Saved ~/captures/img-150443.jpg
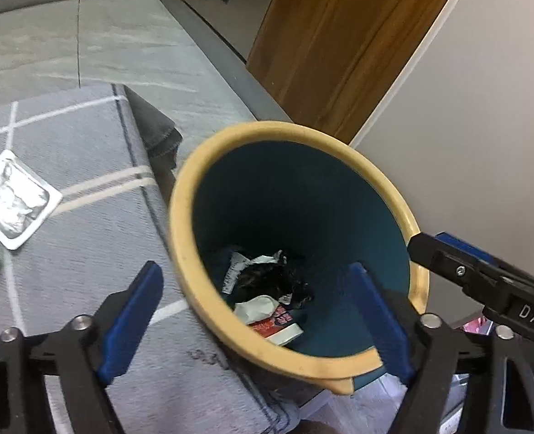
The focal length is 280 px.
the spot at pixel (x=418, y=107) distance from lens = 27.6 cm.
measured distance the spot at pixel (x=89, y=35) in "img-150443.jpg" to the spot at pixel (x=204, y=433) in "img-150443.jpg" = 113.1 cm.
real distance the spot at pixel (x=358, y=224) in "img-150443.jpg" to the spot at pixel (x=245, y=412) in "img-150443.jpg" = 25.5 cm.
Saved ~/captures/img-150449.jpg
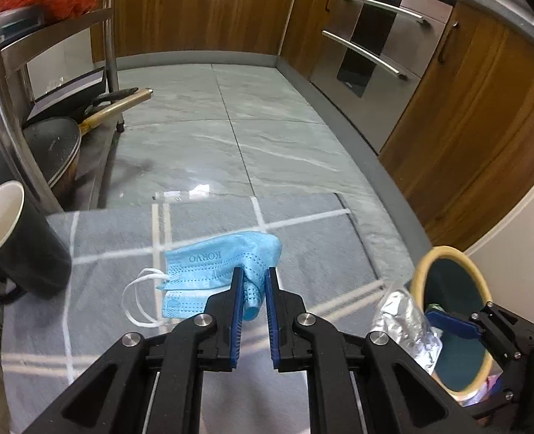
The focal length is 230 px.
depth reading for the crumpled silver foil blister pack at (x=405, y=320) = 14.7 cm.
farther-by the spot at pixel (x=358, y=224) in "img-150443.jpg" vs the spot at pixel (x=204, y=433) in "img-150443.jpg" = 20.0 cm.
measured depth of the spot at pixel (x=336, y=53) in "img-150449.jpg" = 78.1 cm.
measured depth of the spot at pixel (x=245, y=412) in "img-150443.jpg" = 15.8 cm.
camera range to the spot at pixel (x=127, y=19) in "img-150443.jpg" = 84.4 cm.
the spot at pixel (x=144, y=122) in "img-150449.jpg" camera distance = 72.4 cm.
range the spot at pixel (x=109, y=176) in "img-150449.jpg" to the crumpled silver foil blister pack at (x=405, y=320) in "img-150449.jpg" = 71.9 cm.
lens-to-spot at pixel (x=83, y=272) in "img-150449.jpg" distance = 19.4 cm.
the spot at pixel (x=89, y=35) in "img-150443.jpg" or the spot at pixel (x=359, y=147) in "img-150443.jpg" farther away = The spot at pixel (x=89, y=35) in "img-150443.jpg".
